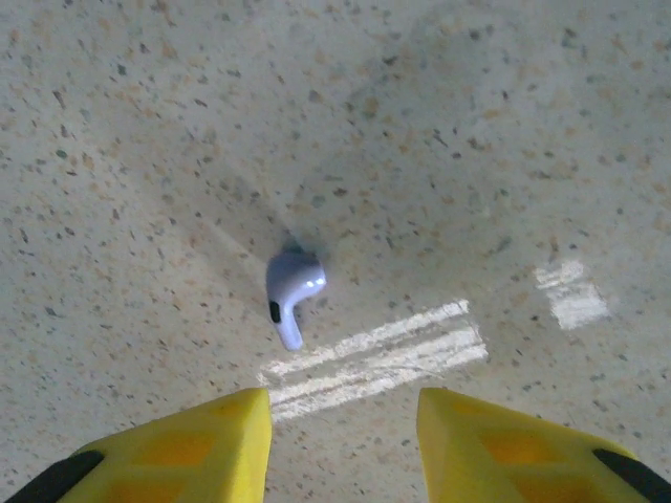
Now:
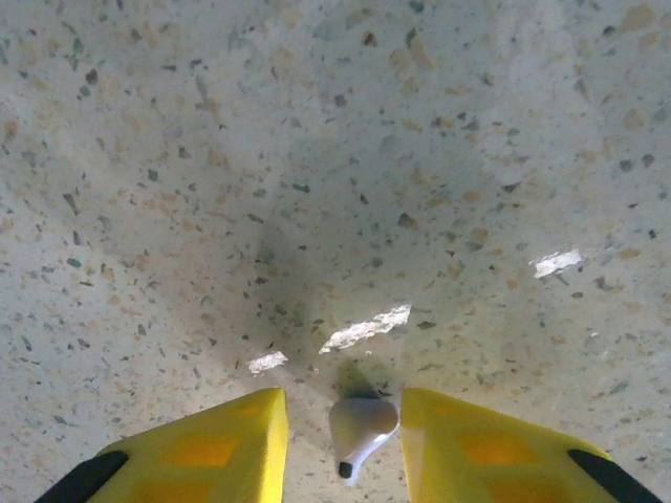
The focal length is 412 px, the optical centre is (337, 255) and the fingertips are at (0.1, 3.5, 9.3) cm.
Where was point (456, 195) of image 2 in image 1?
[350, 70]
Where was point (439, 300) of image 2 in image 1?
[348, 166]
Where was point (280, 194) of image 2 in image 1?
[218, 80]
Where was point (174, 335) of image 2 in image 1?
[141, 218]
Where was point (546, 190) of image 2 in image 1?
[417, 60]
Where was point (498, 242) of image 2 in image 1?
[387, 110]
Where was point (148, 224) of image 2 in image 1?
[118, 114]
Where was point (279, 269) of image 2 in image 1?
[221, 148]
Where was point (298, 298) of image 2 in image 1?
[237, 173]
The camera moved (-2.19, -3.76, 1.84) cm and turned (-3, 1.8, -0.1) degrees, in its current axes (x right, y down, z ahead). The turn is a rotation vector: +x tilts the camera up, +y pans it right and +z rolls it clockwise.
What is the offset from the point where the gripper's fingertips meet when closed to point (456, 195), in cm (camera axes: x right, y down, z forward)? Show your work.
Match in image 1: (350, 70)
Lens distortion: small
Corrected for the turn = (350, 70) rotated by (3, -1.8, 0.1) degrees = (338, 44)
Shift in y = 44 - 195 = -151 px
Pixels from centre = 44 - 255 = -211 px
Depth = (focal length * move down - pixels from centre * move ahead) / shift = (412 * (-3.76) - (-211) * 1.84) / (-151) = (-1549.12 - (-388.24)) / (-151) = -1160.88 / (-151) = 7.7 cm
Right of the camera = (x - centre x) * depth / focal length = (456 - 337) * 7.7 / 412 = 2.2 cm
Down from the camera = (y - centre y) * depth / focal length = (195 - 255) * 7.7 / 412 = -1.1 cm
From the fingertips = (right, down, depth) - fingertips = (2.2, -1.1, 7.7) - (0.1, 3.5, 9.3) = (2.1, -4.6, -1.6) cm
Would the fingertips close on that exact spot? no
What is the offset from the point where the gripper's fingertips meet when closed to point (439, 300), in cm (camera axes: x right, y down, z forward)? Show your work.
Match in image 1: (348, 166)
Lens distortion: small
Corrected for the turn = (348, 166) rotated by (3, -1.8, 0.1) degrees = (335, 143)
Shift in y = 143 - 300 = -157 px
Pixels from centre = 143 - 255 = -112 px
Depth = (focal length * move down - pixels from centre * move ahead) / shift = (412 * (-3.76) - (-112) * 1.84) / (-157) = (-1549.12 - (-206.08)) / (-157) = -1343.04 / (-157) = 8.6 cm
Right of the camera = (x - centre x) * depth / focal length = (439 - 337) * 8.6 / 412 = 2.1 cm
Down from the camera = (y - centre y) * depth / focal length = (300 - 255) * 8.6 / 412 = 0.9 cm
From the fingertips = (right, down, depth) - fingertips = (2.1, 0.9, 8.6) - (0.1, 3.5, 9.3) = (2.0, -2.6, -0.7) cm
Would the fingertips close on that exact spot? no
